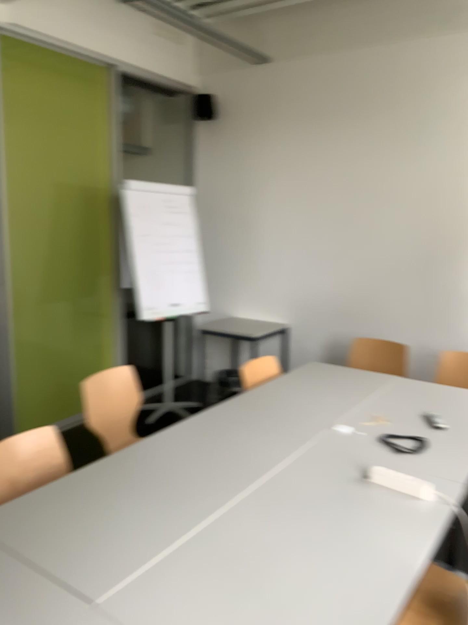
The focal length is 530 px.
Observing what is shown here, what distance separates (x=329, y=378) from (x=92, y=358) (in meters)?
2.11

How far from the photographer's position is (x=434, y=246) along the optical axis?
4.10 metres

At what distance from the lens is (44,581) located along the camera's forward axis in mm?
1331

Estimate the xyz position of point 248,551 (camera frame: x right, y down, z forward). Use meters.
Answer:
(0.04, 0.68, 1.46)

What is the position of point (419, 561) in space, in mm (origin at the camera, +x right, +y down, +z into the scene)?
(509, 699, 1436)

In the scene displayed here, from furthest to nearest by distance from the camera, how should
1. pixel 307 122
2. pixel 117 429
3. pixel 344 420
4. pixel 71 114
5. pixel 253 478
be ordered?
pixel 307 122 → pixel 71 114 → pixel 117 429 → pixel 344 420 → pixel 253 478

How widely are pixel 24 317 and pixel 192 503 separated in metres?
2.53

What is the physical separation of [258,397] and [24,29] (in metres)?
2.85

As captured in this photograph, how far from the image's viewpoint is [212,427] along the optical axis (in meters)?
2.34

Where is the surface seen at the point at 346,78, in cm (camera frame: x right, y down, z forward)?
(93, -188, 434)

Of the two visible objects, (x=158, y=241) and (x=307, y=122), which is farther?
(x=307, y=122)

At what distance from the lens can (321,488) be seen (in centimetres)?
183

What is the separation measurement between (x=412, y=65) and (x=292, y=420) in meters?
3.05

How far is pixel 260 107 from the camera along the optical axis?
4.82 metres

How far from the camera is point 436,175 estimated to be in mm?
4020

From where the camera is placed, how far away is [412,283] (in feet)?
13.9

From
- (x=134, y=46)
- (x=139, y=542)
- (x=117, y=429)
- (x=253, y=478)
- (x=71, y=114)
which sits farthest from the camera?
(x=134, y=46)

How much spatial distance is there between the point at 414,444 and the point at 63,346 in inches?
111

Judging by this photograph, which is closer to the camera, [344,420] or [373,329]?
[344,420]

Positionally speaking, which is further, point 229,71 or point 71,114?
point 229,71

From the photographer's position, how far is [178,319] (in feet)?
13.9

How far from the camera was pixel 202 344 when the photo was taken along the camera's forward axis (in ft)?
15.0

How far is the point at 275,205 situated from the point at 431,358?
1.92m
